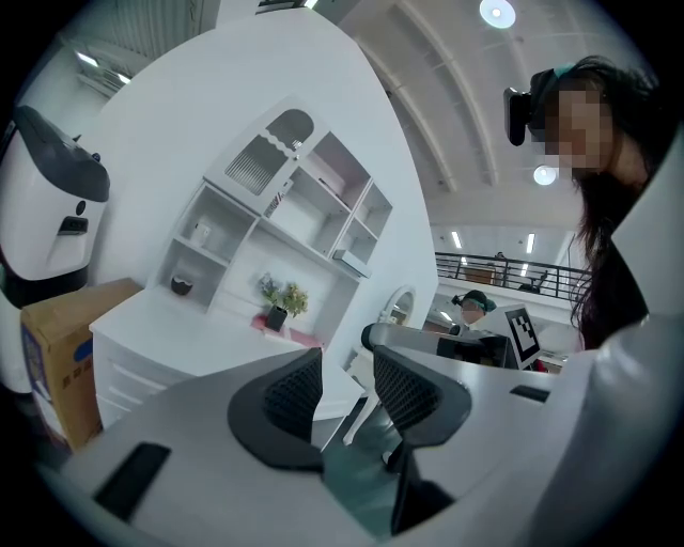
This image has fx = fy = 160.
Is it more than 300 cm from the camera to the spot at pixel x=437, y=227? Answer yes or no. yes
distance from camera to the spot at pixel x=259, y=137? Maybe 55.2 cm.
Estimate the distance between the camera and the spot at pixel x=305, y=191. I'd say 90.4 cm.
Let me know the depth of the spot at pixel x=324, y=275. That's 114.7 cm.
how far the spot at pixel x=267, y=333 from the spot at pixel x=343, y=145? About 115.6 cm apart.
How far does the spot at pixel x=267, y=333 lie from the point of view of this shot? The depth is 77.6 cm.
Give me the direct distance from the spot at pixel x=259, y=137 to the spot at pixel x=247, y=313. My estimate is 93.3 cm.
